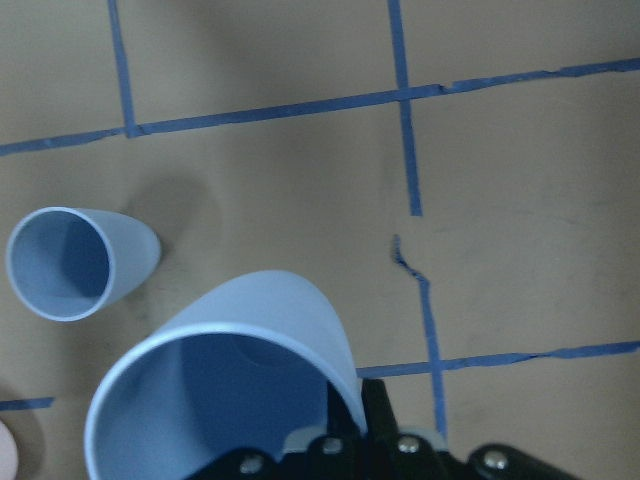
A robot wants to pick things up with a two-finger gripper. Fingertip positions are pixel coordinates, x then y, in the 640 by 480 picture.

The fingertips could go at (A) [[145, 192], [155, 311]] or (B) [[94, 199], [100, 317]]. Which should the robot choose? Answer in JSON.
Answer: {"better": "B", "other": "slips"}

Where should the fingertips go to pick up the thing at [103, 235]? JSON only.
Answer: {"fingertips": [[82, 200], [109, 310]]}

